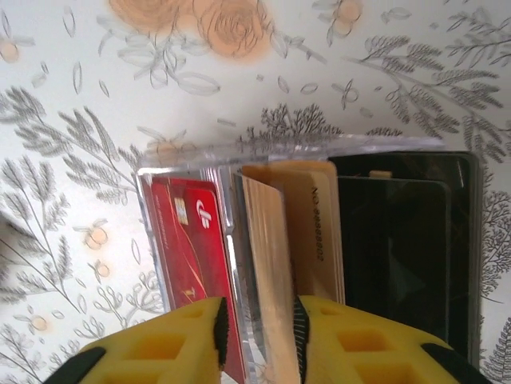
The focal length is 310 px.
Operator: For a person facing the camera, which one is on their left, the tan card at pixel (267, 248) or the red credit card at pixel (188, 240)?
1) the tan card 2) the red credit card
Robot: 1
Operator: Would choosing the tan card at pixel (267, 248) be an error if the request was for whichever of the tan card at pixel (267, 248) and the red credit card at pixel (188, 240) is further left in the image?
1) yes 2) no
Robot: 1
